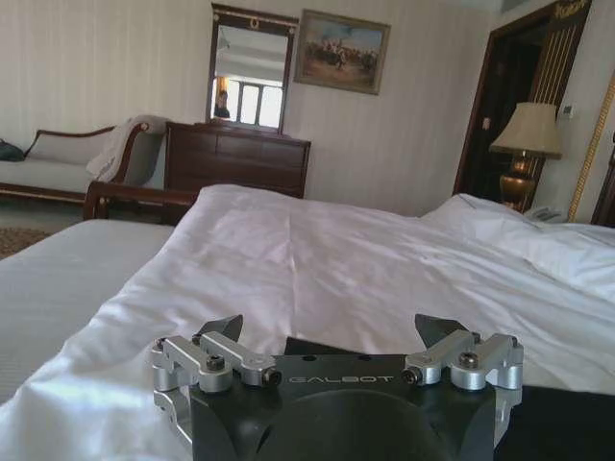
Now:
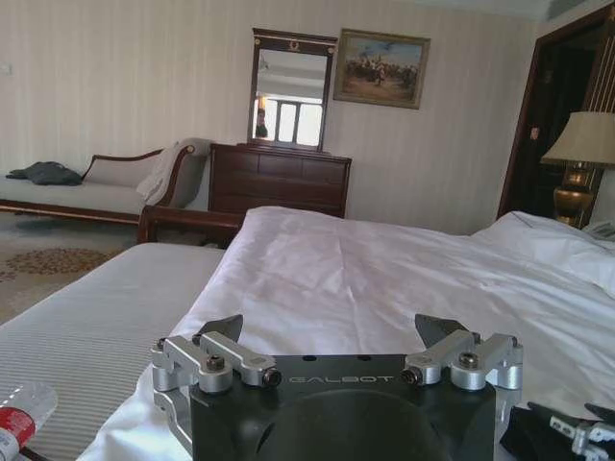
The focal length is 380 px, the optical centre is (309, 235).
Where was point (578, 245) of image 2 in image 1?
[513, 224]
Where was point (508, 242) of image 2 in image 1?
[454, 222]
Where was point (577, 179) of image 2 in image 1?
[521, 166]
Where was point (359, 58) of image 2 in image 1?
[321, 40]
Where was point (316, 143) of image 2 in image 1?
[277, 125]
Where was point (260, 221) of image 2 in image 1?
[213, 197]
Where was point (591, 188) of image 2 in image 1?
[533, 176]
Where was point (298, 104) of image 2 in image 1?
[260, 86]
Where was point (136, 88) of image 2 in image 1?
[86, 60]
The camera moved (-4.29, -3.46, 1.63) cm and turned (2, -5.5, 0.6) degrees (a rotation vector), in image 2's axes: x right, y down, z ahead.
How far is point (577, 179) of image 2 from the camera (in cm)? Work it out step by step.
Same point in image 1: (521, 166)
Lens distortion: small
Without the rotation = (521, 166) rotated by (-2, 5.5, -0.6) degrees = (569, 173)
Shift in x = 569 - 577 = -8 px, too small to triangulate
Depth ≈ 237.4 cm
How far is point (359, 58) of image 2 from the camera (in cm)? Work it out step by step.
Same point in image 1: (321, 40)
Lens distortion: small
Without the rotation = (321, 40) rotated by (-2, 5.5, -0.6) degrees = (355, 55)
Shift in x = 355 - 359 = -4 px, too small to triangulate
Depth ≈ 337.8 cm
